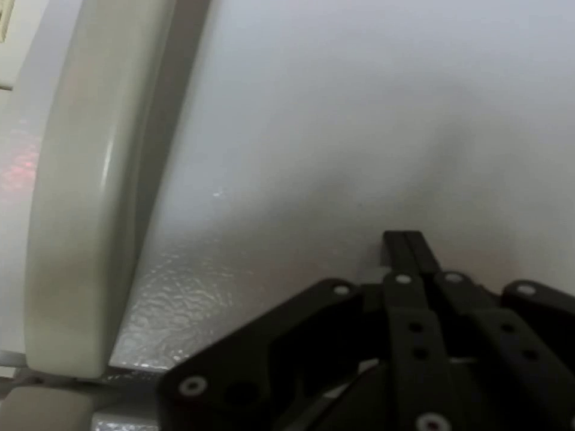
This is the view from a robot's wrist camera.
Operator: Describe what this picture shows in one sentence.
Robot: A black gripper reaches in from the bottom in front of a shiny, pale grey surface, with a long off-white handle-like piece on the left.
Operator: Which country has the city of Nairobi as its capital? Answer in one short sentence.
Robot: Nairobi is the capital of Kenya.
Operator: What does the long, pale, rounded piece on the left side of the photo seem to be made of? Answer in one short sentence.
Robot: It seems to be made of plastic.
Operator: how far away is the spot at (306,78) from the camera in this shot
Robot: About 0.173 metres.
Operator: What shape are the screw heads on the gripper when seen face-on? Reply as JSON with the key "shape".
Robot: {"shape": "round"}
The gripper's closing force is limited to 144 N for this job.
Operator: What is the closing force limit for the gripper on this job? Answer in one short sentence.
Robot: The closing force limit is 144 N.
